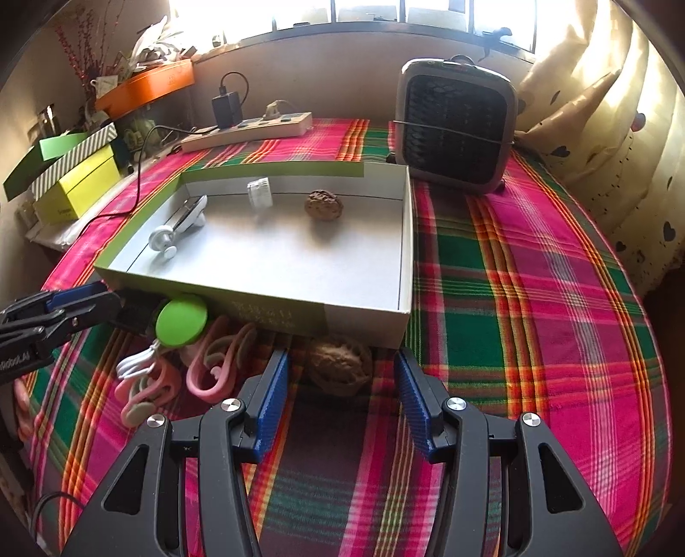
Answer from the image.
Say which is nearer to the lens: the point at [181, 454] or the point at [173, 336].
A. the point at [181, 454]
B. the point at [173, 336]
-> A
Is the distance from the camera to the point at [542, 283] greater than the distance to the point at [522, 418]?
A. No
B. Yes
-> B
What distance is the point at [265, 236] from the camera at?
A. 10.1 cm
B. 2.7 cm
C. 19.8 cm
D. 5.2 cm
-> C
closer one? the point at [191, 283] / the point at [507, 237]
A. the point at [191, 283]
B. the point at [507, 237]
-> A
